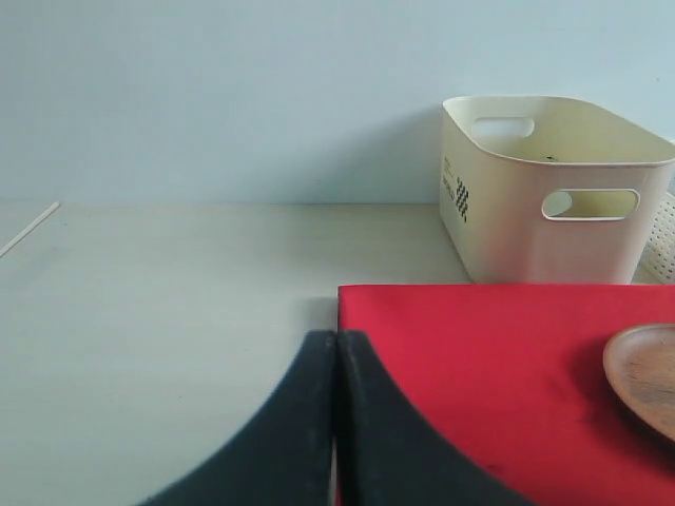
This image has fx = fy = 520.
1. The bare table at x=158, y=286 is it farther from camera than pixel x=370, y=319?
Yes.
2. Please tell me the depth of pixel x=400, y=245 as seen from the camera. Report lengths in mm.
581
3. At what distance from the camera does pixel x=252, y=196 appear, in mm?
679
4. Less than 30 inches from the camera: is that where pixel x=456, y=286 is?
Yes.
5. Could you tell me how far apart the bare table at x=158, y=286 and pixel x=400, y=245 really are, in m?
0.258
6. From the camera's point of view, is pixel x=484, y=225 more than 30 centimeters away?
Yes.
